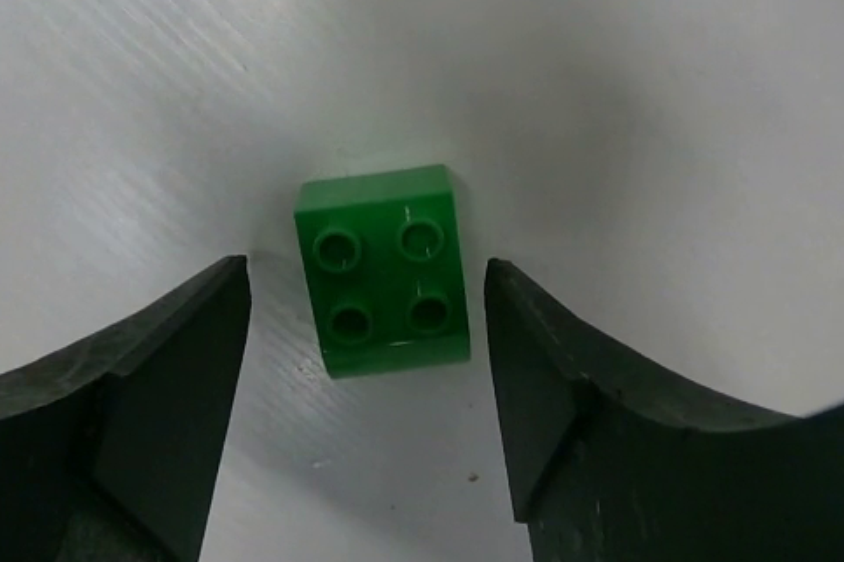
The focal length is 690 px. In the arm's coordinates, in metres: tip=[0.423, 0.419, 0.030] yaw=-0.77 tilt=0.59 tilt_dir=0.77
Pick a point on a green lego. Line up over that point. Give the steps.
Green lego: pixel (378, 234)
Where the gripper would land: (364, 273)
Offset right in the picture ≈ 0.004 m
Offset up in the picture ≈ 0.013 m
Picture right, in the arm's axes = (cos(yaw), sin(yaw)) = (cos(-0.77), sin(-0.77)) = (0.718, -0.696)
Picture up, in the arm's axes = (-sin(yaw), cos(yaw)) = (0.696, 0.718)
Move = offset right · picture right + offset up · picture up = 0.004 · (0.718, -0.696) + 0.013 · (0.696, 0.718) = (0.012, 0.007) m
Goal = tip + move = (0.423, 0.419) + (0.012, 0.007) = (0.435, 0.426) m
Distance to move = √(0.012² + 0.007²) = 0.014 m
Already lined up (within 0.02 m)? 0.014 < 0.02, so yes
